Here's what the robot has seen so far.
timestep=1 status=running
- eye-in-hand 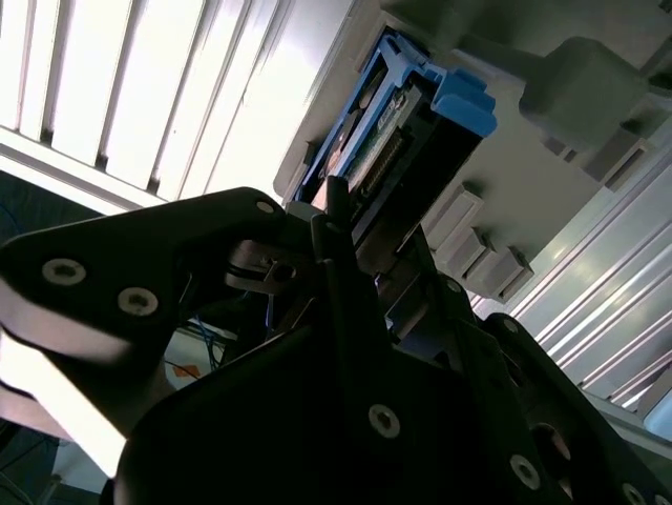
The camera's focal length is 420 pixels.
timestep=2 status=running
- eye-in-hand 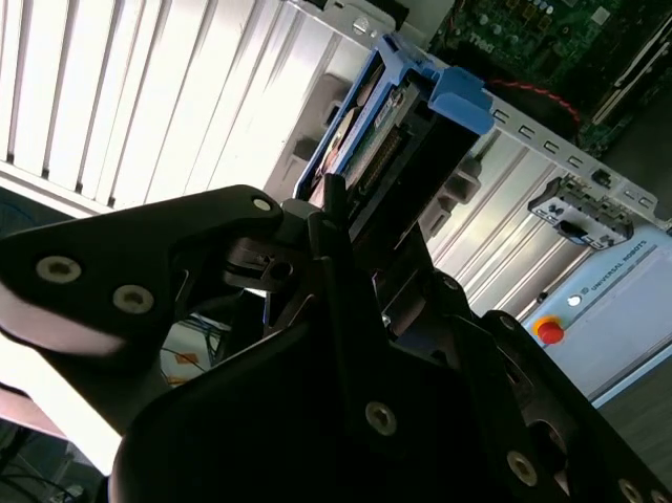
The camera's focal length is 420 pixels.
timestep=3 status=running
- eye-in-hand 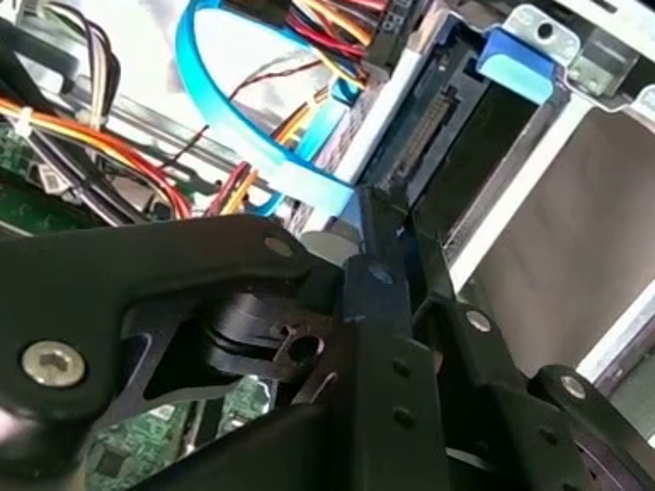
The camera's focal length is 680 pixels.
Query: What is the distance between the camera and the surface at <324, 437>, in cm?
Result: From the lens, the surface at <324, 437> is about 8.4 cm away.
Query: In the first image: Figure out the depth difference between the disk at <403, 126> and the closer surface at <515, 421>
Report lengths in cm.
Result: Relative to the surface at <515, 421>, the disk at <403, 126> is further back by 5.1 cm.
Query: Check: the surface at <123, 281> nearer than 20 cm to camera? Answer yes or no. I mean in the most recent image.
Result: Yes.
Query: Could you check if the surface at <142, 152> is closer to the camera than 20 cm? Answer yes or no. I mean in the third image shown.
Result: No.
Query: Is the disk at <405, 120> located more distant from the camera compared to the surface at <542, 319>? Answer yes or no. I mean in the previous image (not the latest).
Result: No.
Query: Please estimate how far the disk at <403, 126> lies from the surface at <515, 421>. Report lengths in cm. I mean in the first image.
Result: A string stretched from the disk at <403, 126> to the surface at <515, 421> would measure 8.8 cm.
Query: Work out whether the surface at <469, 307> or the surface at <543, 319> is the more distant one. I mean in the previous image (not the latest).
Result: Ranking the surface at <469, 307> and the surface at <543, 319> by depth, the farther comes out as the surface at <543, 319>.
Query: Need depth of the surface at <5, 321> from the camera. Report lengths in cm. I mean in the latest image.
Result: The camera sees the surface at <5, 321> at a depth of 7.3 cm.
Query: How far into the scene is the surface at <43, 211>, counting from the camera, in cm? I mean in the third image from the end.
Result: The distance between the camera and the surface at <43, 211> comes out to 127.5 cm.
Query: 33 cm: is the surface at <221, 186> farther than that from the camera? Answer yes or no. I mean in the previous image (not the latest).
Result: Yes.
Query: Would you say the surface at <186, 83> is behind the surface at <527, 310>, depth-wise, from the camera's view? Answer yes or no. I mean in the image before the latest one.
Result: No.
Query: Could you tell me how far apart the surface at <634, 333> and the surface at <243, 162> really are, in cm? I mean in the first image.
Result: distance from the surface at <634, 333> to the surface at <243, 162> is roughly 36.7 cm
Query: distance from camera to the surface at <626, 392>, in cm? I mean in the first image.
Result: Measured from the camera, the surface at <626, 392> is 41.2 cm away.
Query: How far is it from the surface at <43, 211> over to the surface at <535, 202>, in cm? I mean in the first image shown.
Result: Straight-line distance, the surface at <43, 211> to the surface at <535, 202>: 143.4 cm.
